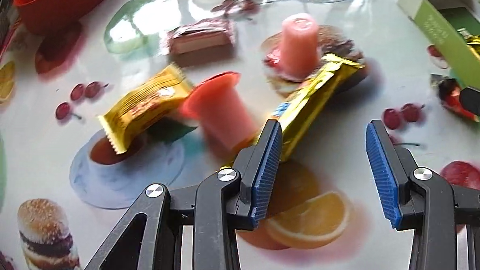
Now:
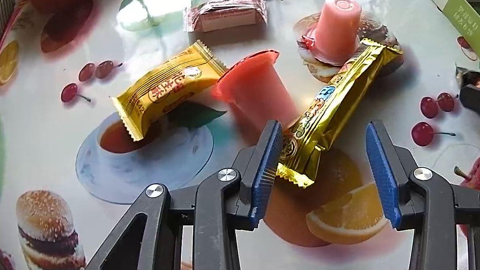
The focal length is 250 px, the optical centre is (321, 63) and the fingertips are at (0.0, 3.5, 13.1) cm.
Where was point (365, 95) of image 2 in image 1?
[322, 110]
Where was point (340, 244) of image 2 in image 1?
[298, 248]
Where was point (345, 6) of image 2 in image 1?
[303, 25]
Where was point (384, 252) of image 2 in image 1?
[343, 257]
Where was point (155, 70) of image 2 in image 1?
[134, 91]
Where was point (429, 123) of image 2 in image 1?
[391, 134]
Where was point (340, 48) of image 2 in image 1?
[301, 65]
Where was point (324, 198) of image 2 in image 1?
[283, 206]
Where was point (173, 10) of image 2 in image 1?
[152, 33]
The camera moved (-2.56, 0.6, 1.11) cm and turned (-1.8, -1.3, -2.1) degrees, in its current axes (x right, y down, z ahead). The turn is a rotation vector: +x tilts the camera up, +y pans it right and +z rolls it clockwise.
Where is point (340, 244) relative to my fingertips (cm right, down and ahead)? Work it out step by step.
Same point in image 1: (298, 248)
Lens distortion: too large to triangulate
Estimated depth ~ 11.3 cm
Right of the camera ~ 1.0 cm
Down from the camera ~ 10.2 cm
Offset = (right, down, depth) - fingertips = (1.0, 10.2, 11.3) - (0.0, 3.5, 13.1) = (1.0, 6.7, -1.8) cm
Between the fingers? no
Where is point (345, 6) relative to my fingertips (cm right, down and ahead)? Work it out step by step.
Same point in image 1: (303, 25)
Lens distortion: small
Without the rotation = (303, 25) rotated by (1.8, 1.3, 2.1) degrees = (310, 16)
Disparity in x = 310 - 345 = -35 px
Pixels from centre = 310 - 321 = -11 px
Depth = (focal length * move right - pixels from centre * move ahead) / disparity = (250 * (-2.56) - (-11) * 1.11) / (-35) = (-640 - (-12.21)) / (-35) = -627.79 / (-35) = 17.9 cm
Right of the camera = (x - centre x) * depth / focal length = (345 - 321) * 17.9 / 250 = 1.7 cm
Down from the camera = (y - centre y) * depth / focal length = (6 - 63) * 17.9 / 250 = -4.1 cm
Offset = (right, down, depth) - fingertips = (1.7, -4.1, 17.9) - (0.0, 3.5, 13.1) = (1.7, -7.6, 4.8) cm
Between the fingers? no
